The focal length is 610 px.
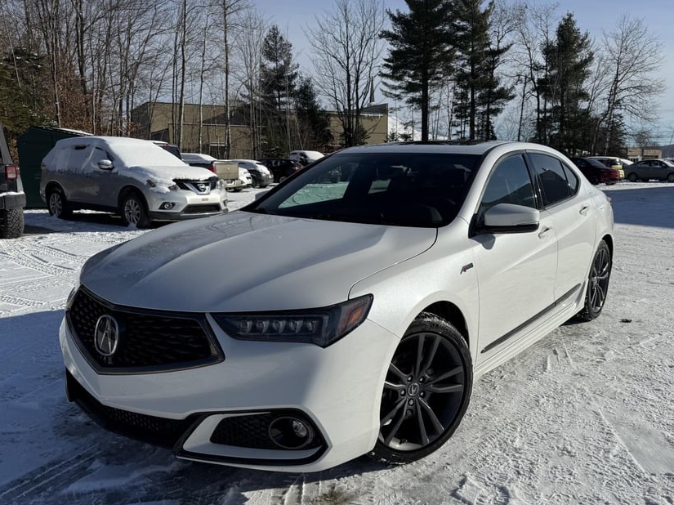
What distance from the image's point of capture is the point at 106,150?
37.5 ft

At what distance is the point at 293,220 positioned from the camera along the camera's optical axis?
3703 mm

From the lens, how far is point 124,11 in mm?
33323

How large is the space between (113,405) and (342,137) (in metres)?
49.9

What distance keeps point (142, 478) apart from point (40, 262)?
5.67 meters

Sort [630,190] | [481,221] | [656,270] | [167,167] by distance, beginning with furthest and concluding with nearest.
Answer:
[630,190], [167,167], [656,270], [481,221]

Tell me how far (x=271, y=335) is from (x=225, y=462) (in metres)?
0.54

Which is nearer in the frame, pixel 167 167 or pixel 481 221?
pixel 481 221

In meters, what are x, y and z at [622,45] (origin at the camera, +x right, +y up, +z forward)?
(25.39, 18.43, 54.10)

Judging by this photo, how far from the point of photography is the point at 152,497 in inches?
105

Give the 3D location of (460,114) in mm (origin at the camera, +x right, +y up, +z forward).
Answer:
(10176, 11333, 50251)

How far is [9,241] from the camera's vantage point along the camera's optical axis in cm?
916

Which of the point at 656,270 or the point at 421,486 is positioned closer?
the point at 421,486

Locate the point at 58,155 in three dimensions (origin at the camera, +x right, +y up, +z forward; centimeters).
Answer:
(-552, 192, 1227)

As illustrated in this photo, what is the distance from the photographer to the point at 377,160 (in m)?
4.13

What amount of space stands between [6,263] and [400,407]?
6498 millimetres

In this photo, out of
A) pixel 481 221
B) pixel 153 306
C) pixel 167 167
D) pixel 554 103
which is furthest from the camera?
pixel 554 103

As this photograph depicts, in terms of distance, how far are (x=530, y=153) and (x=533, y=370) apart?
1537 mm

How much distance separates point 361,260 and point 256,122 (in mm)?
49866

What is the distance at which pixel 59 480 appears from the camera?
2.78 meters

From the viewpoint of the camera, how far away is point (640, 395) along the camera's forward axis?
3704mm

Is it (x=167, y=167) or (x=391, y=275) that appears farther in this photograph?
(x=167, y=167)

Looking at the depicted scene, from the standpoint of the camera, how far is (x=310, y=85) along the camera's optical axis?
56.4m
